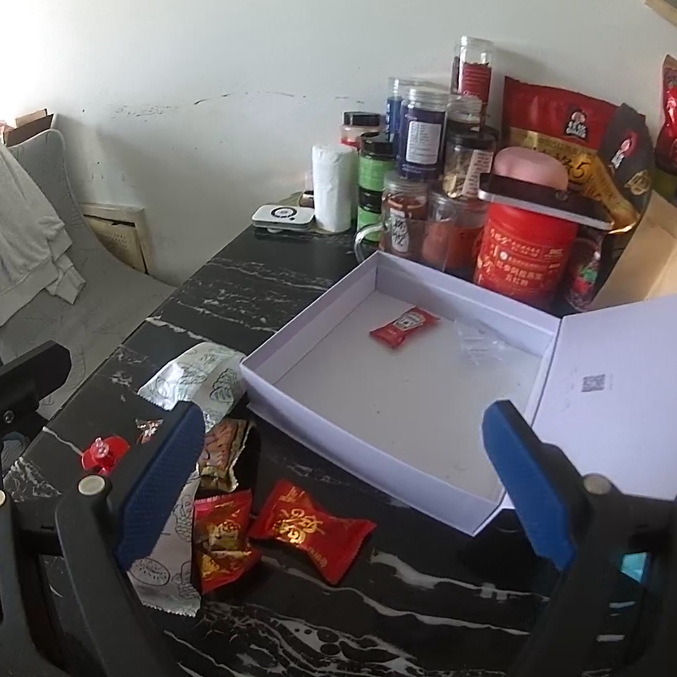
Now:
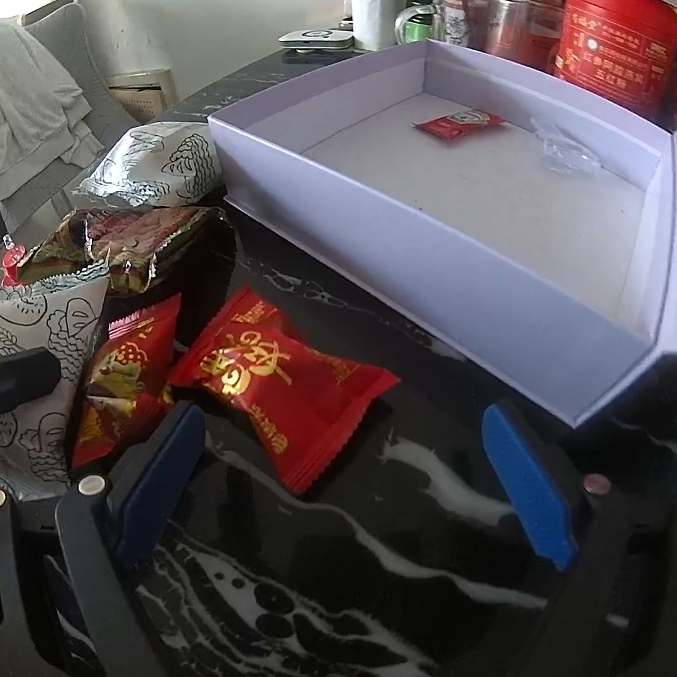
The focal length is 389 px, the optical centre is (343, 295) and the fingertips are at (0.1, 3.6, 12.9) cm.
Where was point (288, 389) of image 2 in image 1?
[324, 537]
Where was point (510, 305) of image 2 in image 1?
[429, 490]
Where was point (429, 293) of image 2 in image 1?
[386, 478]
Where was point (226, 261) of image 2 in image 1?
[257, 454]
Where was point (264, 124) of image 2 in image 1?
[270, 360]
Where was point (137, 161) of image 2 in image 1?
[193, 392]
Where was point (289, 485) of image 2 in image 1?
[329, 581]
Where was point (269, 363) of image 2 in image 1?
[313, 526]
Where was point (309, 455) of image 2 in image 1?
[337, 566]
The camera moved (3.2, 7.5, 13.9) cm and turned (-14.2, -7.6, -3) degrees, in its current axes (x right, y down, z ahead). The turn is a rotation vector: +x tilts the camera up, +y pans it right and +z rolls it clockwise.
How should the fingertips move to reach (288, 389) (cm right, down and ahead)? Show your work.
Match in image 1: (324, 537)
Lens distortion: too large to triangulate
Depth by eye: about 12.8 cm
Right of the camera = (x - centre x) * depth / focal length = (288 - 343) * 12.8 / 389 = -1.8 cm
Down from the camera = (y - centre y) * depth / focal length = (389 - 295) * 12.8 / 389 = 3.1 cm
From the fingertips = (right, down, depth) - fingertips = (-1.8, 3.1, 12.8) - (0.1, 3.6, 12.9) = (-1.9, -0.5, -0.1) cm
Between the fingers? yes
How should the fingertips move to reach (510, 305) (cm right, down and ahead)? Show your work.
Match in image 1: (429, 490)
Lens distortion: too large to triangulate
Depth by eye: about 12.7 cm
Right of the camera: about 5.8 cm
Down from the camera: about 0.4 cm
From the fingertips = (right, down, depth) - fingertips = (5.8, 0.4, 12.7) - (0.1, 3.6, 12.9) = (5.7, -3.2, -0.2) cm
Between the fingers? no
